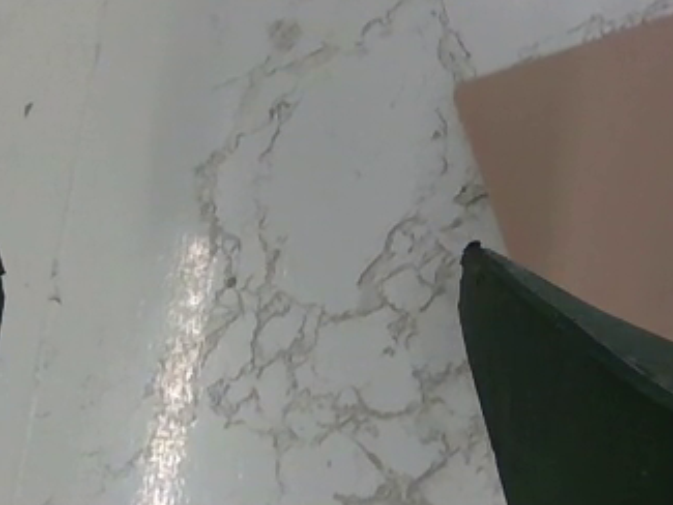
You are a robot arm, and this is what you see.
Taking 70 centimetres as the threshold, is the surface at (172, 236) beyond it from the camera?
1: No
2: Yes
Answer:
1
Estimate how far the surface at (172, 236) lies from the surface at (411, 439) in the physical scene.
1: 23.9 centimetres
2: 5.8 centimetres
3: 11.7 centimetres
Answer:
3
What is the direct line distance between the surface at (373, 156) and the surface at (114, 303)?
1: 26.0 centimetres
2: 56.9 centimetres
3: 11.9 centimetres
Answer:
3
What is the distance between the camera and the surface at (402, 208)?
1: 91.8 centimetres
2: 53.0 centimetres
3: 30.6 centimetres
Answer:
3
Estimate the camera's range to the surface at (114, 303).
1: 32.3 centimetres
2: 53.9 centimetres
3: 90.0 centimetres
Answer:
1
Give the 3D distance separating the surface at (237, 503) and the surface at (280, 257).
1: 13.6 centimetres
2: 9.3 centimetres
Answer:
2
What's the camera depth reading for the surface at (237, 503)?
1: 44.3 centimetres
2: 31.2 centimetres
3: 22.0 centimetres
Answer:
2
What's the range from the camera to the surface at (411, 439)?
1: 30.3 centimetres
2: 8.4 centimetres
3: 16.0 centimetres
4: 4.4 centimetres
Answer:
1
